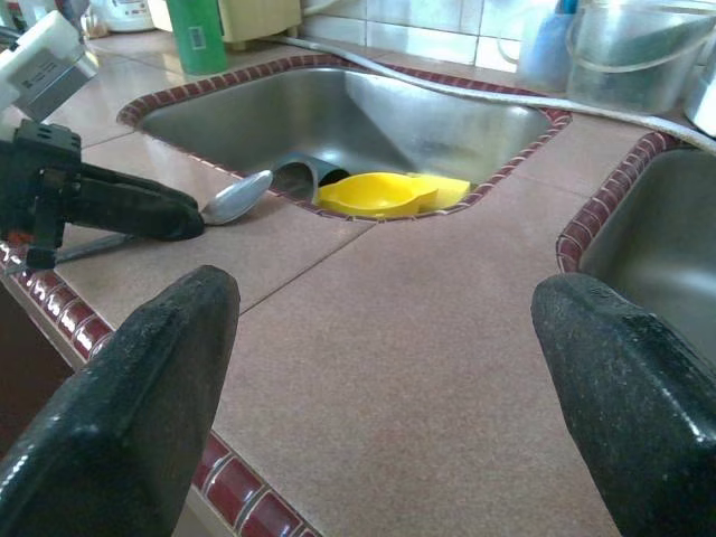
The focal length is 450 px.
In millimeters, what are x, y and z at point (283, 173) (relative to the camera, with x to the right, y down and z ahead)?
(-90, -104, 540)

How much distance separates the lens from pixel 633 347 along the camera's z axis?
0.217ft

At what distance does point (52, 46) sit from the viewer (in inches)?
7.81

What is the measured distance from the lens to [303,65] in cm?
66.0

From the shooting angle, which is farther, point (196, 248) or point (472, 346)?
point (196, 248)

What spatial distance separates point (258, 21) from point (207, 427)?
71.0 cm

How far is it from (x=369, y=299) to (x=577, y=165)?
0.230m

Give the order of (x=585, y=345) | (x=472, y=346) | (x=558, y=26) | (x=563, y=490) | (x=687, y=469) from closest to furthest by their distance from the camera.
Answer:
(x=687, y=469), (x=585, y=345), (x=563, y=490), (x=472, y=346), (x=558, y=26)

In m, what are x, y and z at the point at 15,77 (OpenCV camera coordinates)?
(-0.155, -0.082, 0.201)

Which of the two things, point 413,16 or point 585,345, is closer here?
point 585,345

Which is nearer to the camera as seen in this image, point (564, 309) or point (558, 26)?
point (564, 309)

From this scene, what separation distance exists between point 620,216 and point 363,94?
41.8 cm

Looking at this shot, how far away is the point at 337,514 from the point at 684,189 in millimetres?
445

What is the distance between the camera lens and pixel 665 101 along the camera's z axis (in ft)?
1.328

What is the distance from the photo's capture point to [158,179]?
0.350 meters

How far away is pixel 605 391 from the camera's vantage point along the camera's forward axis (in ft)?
0.234

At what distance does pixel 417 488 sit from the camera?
15.5cm

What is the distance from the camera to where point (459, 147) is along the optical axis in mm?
578

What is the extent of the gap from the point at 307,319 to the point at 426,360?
0.063 metres

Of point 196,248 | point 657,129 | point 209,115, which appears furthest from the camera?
point 209,115

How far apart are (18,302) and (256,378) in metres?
0.190

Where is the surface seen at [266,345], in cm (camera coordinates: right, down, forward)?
(-4.3, 4.0, 21.0)

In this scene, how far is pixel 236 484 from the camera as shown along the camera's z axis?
158mm
